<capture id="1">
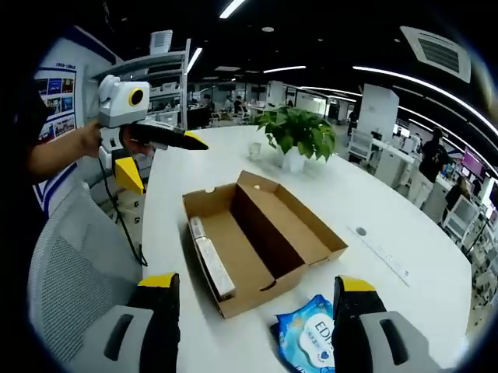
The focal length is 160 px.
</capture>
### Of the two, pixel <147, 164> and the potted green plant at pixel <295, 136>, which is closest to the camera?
The potted green plant at pixel <295, 136>

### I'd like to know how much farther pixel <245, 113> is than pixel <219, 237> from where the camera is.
4.60 m

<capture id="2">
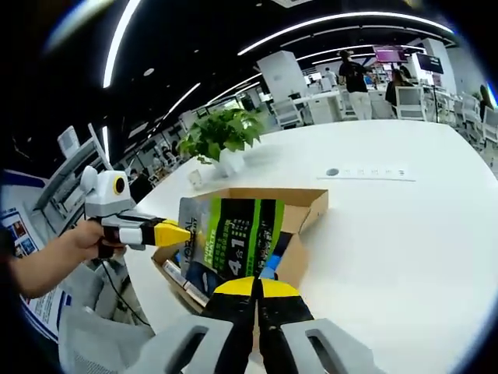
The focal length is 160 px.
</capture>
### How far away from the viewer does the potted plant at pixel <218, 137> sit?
0.60 m

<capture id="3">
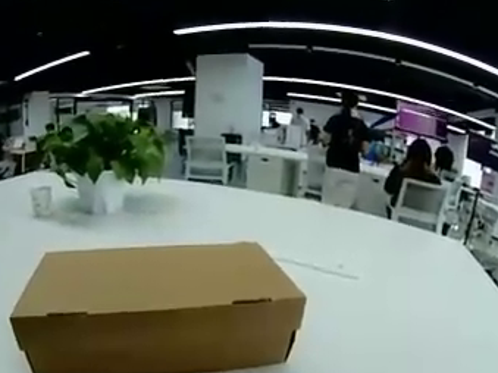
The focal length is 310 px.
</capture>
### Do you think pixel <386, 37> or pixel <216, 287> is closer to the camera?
Pixel <216, 287>

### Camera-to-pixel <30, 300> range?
0.23 m

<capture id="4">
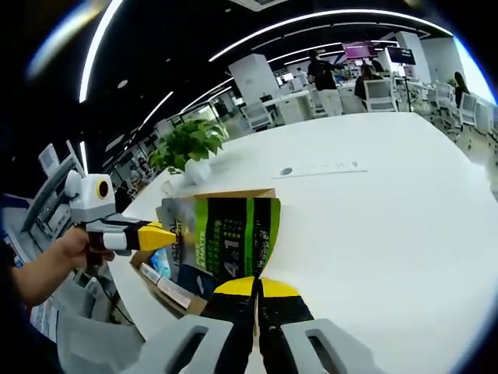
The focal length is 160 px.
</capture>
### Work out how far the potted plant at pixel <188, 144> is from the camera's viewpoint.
0.63 m

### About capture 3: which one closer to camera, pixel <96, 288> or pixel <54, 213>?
Pixel <96, 288>

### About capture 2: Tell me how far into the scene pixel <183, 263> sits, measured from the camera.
0.21 m

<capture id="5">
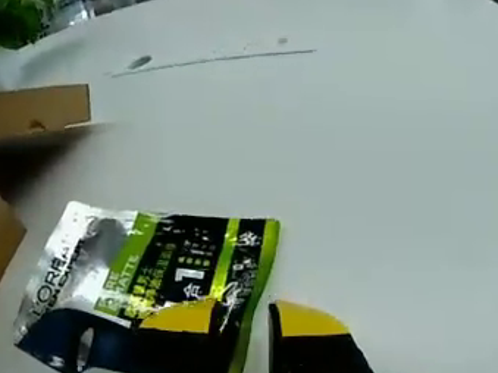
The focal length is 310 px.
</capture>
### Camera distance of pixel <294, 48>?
0.35 m

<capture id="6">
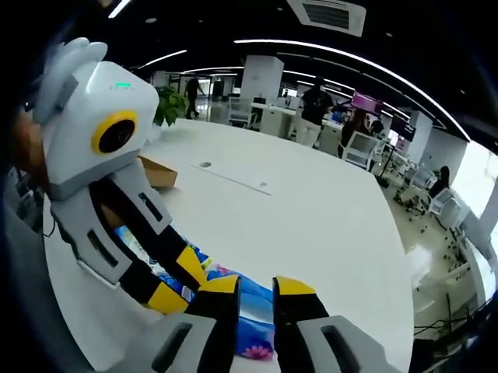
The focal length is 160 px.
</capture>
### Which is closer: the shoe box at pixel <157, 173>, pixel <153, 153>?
The shoe box at pixel <157, 173>

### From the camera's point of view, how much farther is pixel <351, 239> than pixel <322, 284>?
0.10 m

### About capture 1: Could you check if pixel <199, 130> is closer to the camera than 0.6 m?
No

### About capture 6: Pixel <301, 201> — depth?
0.44 m

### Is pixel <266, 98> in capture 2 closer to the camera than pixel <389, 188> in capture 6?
No

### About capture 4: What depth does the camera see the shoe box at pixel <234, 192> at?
0.43 m

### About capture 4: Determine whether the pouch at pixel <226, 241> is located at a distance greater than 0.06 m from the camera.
Yes

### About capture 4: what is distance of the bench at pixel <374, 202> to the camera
0.27 m

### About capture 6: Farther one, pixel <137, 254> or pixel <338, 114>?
Pixel <338, 114>

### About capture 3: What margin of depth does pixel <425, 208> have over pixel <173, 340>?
2.15 m

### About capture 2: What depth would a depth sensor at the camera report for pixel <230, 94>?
5.07 m

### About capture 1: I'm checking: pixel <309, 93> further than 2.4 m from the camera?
Yes

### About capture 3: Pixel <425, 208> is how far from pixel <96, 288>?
2.73 m

